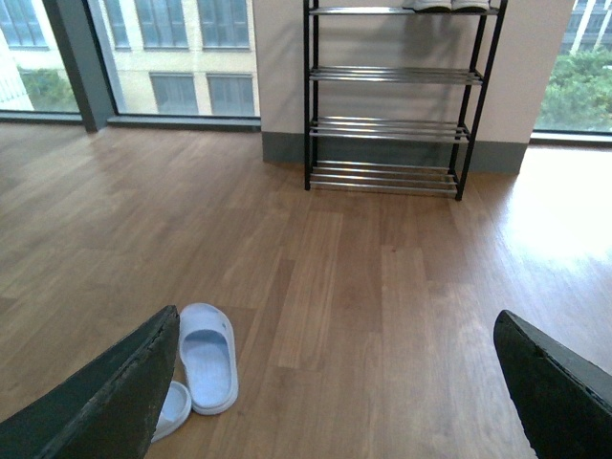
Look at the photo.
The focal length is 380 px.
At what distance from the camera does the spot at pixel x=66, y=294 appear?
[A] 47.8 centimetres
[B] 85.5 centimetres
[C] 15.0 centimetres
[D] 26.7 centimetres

B

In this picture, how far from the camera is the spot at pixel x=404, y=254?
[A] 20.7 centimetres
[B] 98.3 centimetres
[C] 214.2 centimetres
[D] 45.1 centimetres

B

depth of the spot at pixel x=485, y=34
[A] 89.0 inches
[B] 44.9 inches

B

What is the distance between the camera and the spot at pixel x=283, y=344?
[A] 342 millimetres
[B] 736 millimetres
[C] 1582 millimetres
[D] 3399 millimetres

B

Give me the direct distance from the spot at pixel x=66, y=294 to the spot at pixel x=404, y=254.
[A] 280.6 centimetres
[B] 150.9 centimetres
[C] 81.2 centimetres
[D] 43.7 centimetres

C

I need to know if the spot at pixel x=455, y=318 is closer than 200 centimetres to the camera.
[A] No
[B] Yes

B

